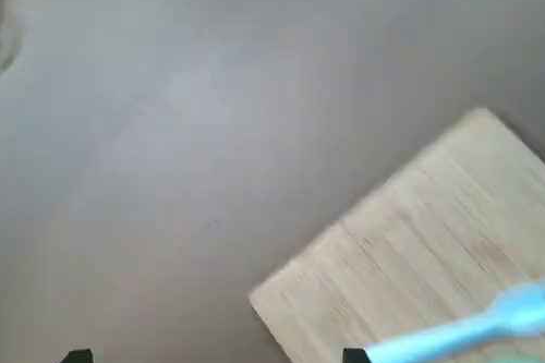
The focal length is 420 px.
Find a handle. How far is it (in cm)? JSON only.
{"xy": [394, 355], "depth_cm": 32.8}
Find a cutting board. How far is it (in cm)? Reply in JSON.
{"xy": [474, 219], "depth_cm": 30.7}
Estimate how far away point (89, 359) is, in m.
0.15
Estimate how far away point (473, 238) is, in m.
0.31
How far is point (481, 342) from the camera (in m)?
0.30
